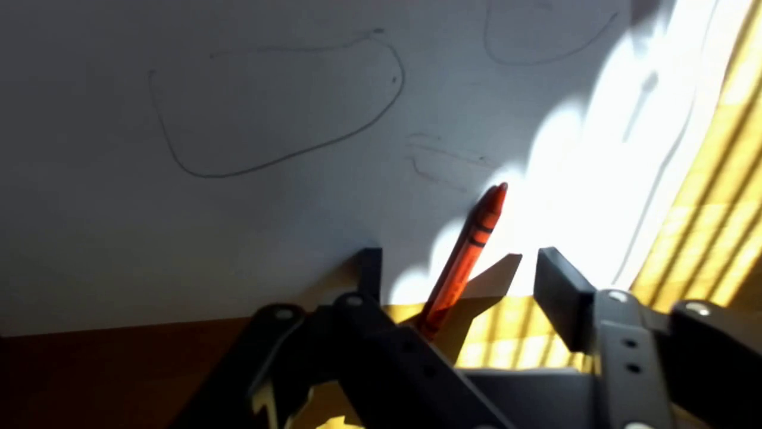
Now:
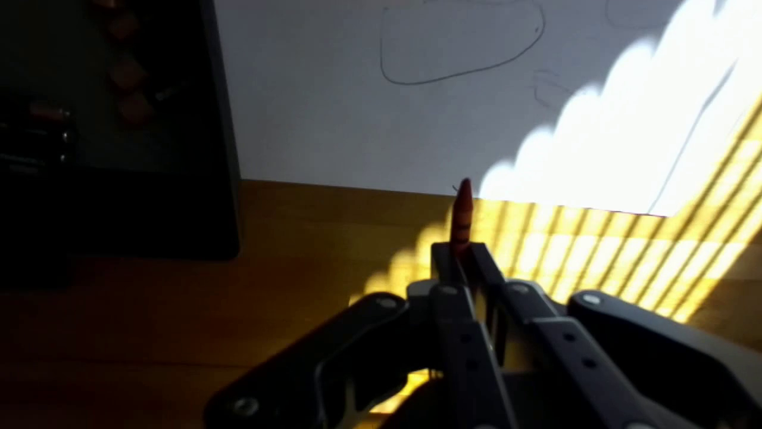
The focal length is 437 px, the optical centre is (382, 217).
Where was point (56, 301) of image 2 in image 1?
out of view
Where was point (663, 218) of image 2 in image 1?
hidden
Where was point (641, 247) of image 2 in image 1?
hidden
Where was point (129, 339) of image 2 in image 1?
out of view
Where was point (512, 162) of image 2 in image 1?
[425, 267]
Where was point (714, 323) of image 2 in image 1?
hidden
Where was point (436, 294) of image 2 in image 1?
on the gripper
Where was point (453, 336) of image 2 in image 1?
on the gripper
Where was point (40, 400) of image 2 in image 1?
out of view
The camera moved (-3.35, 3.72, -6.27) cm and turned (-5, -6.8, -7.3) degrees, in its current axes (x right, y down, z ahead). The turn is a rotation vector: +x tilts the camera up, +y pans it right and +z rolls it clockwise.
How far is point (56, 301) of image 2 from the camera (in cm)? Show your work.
In image 1: out of view, so can't triangulate
Estimated depth ≈ 31.1 cm
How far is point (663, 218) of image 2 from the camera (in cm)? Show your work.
In image 1: hidden, so can't triangulate
Estimated depth ≈ 25.3 cm
